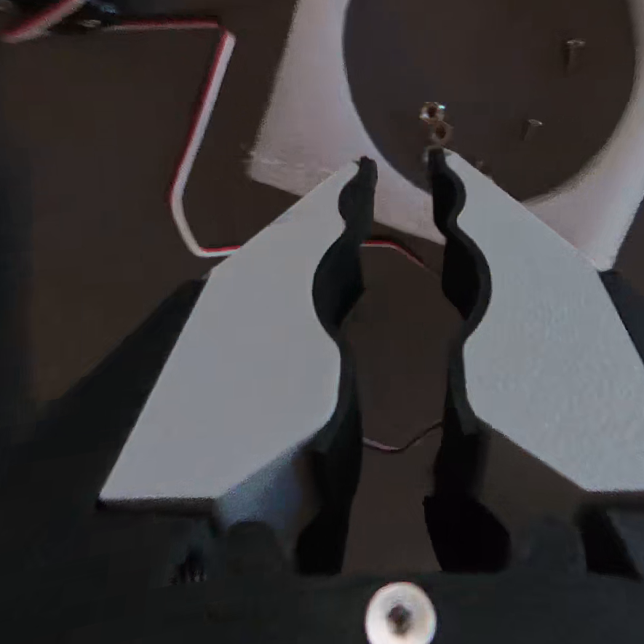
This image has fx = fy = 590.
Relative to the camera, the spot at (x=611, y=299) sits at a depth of 85 mm.
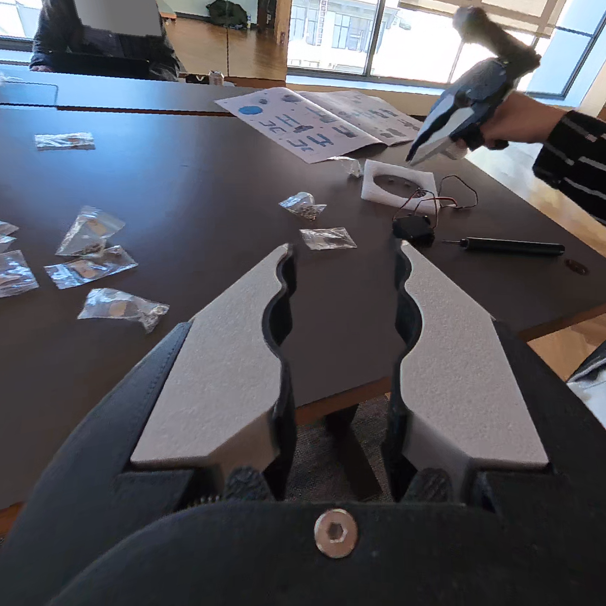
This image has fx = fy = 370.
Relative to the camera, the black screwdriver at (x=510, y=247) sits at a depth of 456 mm.
